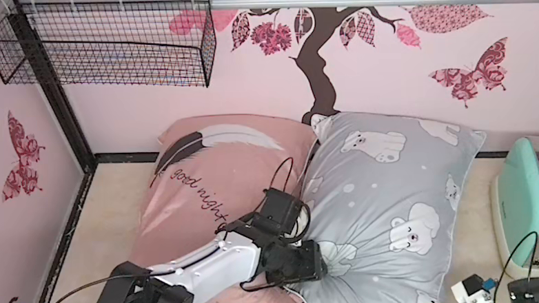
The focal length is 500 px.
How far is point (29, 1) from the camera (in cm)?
92.8
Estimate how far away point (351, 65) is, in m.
1.108
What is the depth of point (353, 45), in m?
1.068
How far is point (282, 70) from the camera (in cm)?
111.4
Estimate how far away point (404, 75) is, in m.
1.129
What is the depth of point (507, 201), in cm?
107.2
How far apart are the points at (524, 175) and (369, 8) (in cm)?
45.0
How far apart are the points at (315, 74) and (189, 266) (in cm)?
67.7
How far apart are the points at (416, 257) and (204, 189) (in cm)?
42.1
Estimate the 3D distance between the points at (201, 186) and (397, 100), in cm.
51.3
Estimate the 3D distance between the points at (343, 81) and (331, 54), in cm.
7.8
